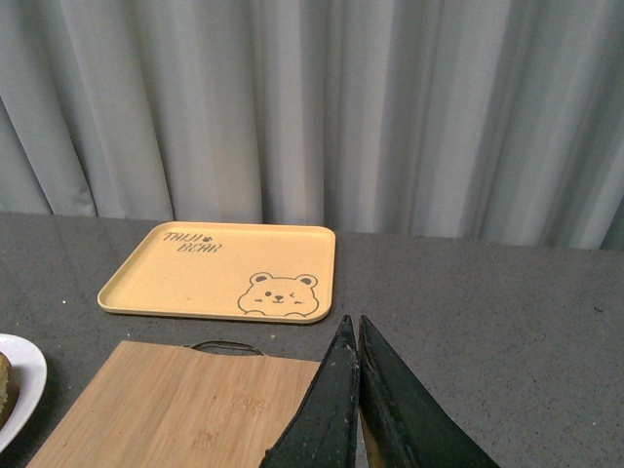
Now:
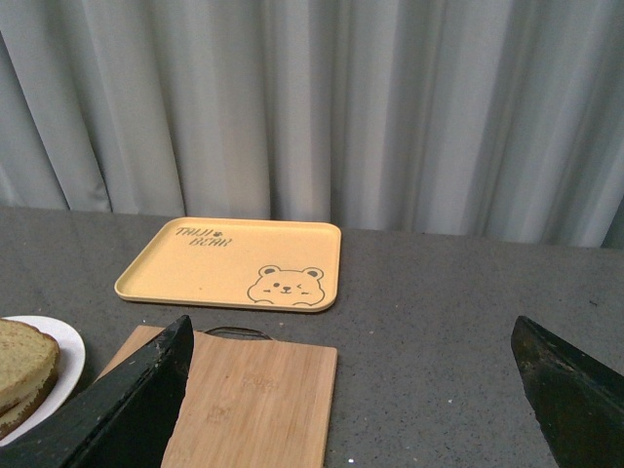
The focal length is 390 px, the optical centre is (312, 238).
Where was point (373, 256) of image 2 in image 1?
[369, 262]
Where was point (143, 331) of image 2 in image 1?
[127, 346]
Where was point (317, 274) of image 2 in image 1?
[310, 281]
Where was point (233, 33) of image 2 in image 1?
[219, 29]
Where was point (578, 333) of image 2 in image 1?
[583, 343]
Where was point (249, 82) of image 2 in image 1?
[237, 80]
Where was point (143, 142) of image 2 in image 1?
[127, 144]
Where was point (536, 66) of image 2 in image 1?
[537, 62]
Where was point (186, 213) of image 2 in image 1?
[175, 216]
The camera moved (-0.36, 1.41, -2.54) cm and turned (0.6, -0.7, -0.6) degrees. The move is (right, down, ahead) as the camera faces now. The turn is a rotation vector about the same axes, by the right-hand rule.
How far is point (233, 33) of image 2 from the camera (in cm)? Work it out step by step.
Same point in image 1: (219, 29)
Lens distortion: small
With the camera's turn undone = (219, 29) rotated by (-0.6, 0.7, 0.6) degrees = (227, 34)
Disparity in x = 227 - 233 = -6 px, too small to triangulate
Estimated depth ≈ 56.3 cm
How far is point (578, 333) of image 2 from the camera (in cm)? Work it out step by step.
Same point in image 1: (583, 343)
Lens distortion: small
With the camera's turn undone = (583, 343) rotated by (-0.6, 0.7, 0.6) degrees = (590, 351)
Disparity in y = 351 - 333 = 18 px
Pixels from centre = 351 - 238 = 113 px
Depth = (focal length · move down - pixels from centre · move ahead) / disparity = (390 · 1.41 - 113 · (-2.54)) / 18 = (549.9 - (-287.02)) / 18 = 836.92 / 18 = 46.5 cm
